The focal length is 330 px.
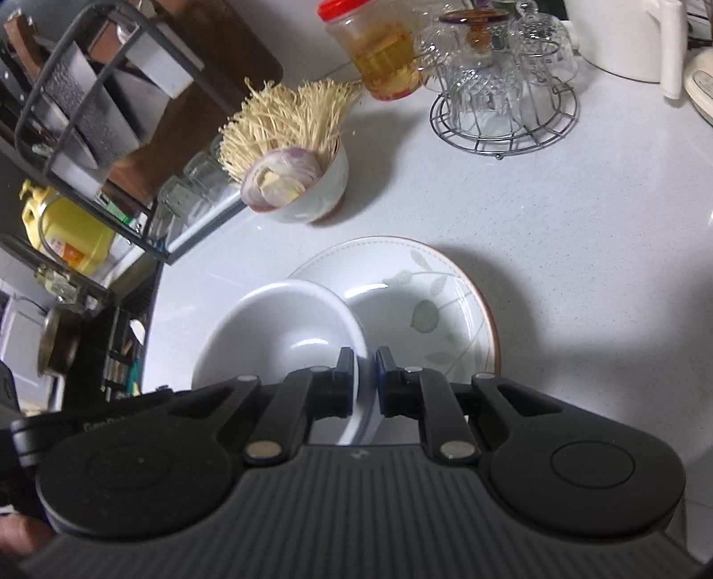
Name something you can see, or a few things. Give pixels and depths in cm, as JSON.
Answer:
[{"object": "pale tabletop", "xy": [557, 250], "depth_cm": 21.2}, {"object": "plate", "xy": [428, 303], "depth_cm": 21.3}]

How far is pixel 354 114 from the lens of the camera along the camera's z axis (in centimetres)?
43.3

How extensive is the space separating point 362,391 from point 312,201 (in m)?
0.21

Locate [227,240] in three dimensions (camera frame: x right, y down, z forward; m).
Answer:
(-0.190, -0.051, 0.440)

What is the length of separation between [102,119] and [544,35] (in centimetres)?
51.4

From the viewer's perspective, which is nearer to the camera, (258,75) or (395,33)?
(395,33)

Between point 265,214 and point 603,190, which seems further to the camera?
point 265,214

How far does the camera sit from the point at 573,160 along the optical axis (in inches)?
9.23

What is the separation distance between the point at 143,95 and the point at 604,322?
1.712ft

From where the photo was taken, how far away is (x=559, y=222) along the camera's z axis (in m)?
0.22

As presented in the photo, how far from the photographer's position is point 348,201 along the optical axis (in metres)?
0.35

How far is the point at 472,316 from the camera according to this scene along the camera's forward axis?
0.592ft

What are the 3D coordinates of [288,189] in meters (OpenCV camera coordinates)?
(-0.065, -0.077, 0.281)

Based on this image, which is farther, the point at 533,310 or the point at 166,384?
the point at 166,384

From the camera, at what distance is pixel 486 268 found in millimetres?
236

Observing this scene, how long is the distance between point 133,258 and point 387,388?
2.624 feet

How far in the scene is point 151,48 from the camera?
24.7cm

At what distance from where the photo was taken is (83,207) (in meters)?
0.37
